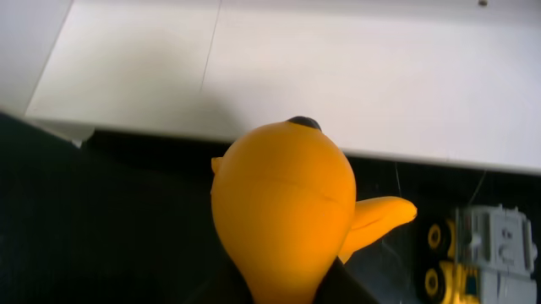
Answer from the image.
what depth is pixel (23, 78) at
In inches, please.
Looks like 10.2 inches.
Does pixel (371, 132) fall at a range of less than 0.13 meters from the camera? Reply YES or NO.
NO
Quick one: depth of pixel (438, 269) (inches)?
The depth is 10.4 inches.
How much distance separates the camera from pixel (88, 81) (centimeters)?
Somewhere near 26.4 centimeters.
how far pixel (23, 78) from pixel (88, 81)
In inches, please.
2.3 inches or so.
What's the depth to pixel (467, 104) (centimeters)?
22.6 centimeters or so.
